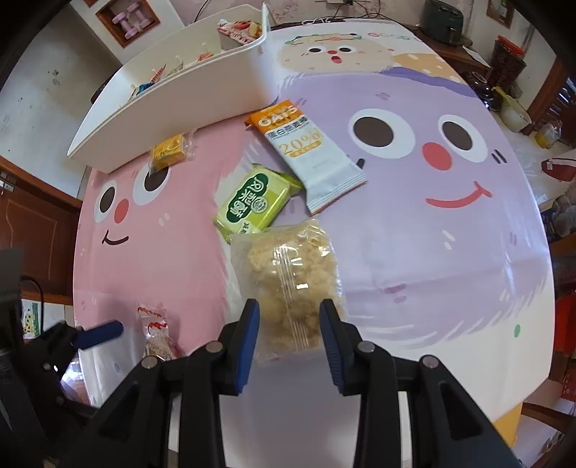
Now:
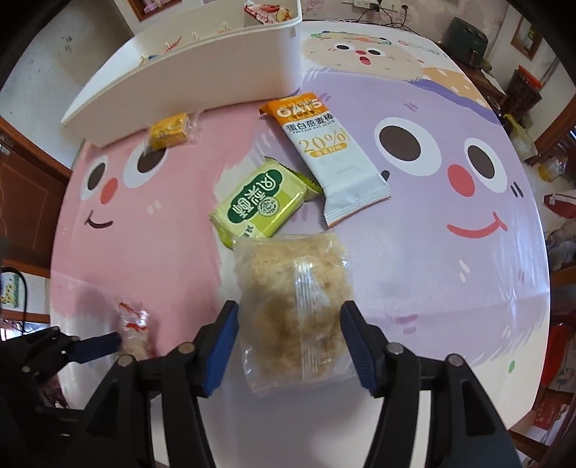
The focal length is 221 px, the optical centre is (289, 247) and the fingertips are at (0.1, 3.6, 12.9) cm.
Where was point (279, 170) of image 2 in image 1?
[265, 173]
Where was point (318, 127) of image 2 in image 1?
[295, 130]
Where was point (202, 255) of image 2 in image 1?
[210, 254]
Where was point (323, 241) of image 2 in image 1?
[305, 228]
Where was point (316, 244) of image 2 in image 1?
[299, 231]
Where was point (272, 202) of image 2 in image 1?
[262, 201]
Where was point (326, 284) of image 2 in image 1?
[312, 265]
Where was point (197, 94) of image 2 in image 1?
[189, 116]
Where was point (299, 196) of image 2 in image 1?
[284, 192]
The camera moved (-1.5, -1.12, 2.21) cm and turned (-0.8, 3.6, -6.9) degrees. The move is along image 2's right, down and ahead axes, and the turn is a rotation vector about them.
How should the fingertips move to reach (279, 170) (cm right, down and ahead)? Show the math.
Match in image 1: (265, 173)
Lens distortion: small
With the camera's turn undone = (265, 173) rotated by (0.8, -3.6, 6.9) degrees = (260, 166)
Shift in x = 260 - 279 = -19 px
Pixels from centre = 260 - 289 = -29 px
Depth = (focal length × move right - pixels from centre × move ahead) / shift = (221 × (-1.5) - (-29) × 2.21) / (-19) = (-331.5 - (-64.09)) / (-19) = -267.41 / (-19) = 14.1 cm
Right of the camera ≈ -0.6 cm
Down from the camera ≈ -5.2 cm
From the fingertips = (right, down, depth) - fingertips = (-0.6, -5.2, 14.1) - (0.1, 3.6, 12.9) = (-0.7, -8.8, 1.2) cm
Between the fingers? no
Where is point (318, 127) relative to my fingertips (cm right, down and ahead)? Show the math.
Match in image 1: (295, 130)
Lens distortion: large, but it has little effect on this depth
With the camera's turn undone = (295, 130) rotated by (0.8, -3.6, 6.9) degrees = (295, 127)
Shift in x = 295 - 318 = -23 px
Pixels from centre = 295 - 289 = 6 px
Depth = (focal length × move right - pixels from centre × move ahead) / shift = (221 × (-1.5) - 6 × 2.21) / (-23) = (-331.5 - 13.26) / (-23) = -344.76 / (-23) = 15.0 cm
Right of the camera ≈ 2.3 cm
Down from the camera ≈ -9.2 cm
From the fingertips = (right, down, depth) - fingertips = (2.3, -9.2, 15.0) - (0.1, 3.6, 12.9) = (2.2, -12.8, 2.1) cm
Between the fingers? no
